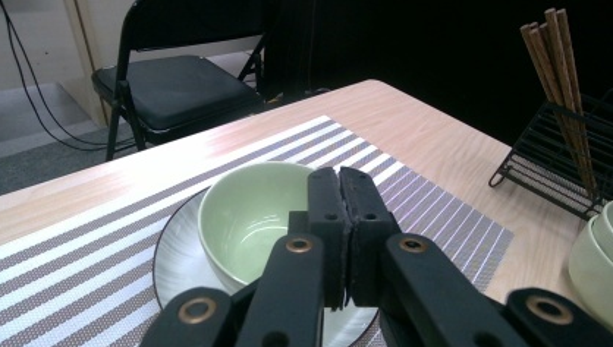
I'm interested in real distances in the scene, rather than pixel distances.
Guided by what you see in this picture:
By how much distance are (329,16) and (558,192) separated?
1.219 metres

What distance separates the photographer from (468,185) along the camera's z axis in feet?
1.397

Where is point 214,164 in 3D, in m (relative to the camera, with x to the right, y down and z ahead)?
(-0.106, -0.010, 0.367)

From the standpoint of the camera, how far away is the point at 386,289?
6.4cm

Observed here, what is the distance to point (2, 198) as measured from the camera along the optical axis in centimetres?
28.2

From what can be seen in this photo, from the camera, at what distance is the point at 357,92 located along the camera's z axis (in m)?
0.588

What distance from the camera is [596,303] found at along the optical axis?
11.40 inches

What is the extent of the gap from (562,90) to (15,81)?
1499 mm

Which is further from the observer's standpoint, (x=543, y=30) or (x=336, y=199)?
(x=543, y=30)

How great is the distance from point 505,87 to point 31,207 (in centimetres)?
118.4

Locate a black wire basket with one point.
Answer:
(558, 167)

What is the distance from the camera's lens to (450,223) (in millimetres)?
362

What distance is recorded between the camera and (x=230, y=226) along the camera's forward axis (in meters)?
0.259

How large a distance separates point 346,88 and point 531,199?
1.128 ft

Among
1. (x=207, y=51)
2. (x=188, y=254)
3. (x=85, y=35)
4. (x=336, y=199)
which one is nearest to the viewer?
(x=336, y=199)

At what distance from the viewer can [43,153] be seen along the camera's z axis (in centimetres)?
123.3

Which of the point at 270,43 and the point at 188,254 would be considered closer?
the point at 188,254

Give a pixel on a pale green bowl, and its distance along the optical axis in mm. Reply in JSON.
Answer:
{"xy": [251, 218], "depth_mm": 278}

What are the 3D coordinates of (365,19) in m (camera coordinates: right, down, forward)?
(0.240, -0.622, 1.281)
